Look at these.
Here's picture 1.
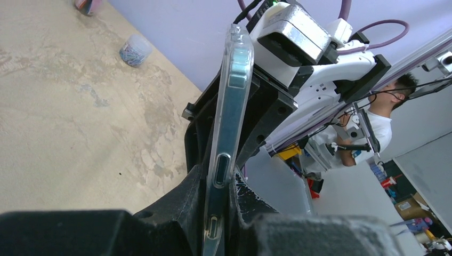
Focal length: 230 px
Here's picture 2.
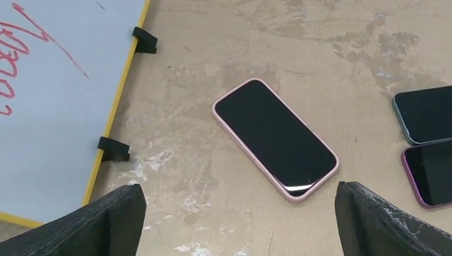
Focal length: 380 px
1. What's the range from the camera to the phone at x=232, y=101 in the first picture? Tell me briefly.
Close to 9.6cm.
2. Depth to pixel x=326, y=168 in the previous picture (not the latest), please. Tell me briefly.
153.6cm, roughly.
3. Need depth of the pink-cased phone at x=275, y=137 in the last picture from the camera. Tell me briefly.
42.6cm, roughly.
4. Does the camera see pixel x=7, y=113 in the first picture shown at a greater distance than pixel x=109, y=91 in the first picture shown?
no
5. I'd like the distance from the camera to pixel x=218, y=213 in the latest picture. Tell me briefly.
I'd estimate 40.0cm.
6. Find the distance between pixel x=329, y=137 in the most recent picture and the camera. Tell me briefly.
It's 43.9cm away.
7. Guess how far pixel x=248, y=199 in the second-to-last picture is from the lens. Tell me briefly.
About 8.7cm from the camera.
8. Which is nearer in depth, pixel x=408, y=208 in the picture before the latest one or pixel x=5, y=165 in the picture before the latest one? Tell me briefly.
Pixel x=5, y=165 in the picture before the latest one sits closer.
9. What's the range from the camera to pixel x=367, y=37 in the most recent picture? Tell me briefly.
I'd say 50.8cm.
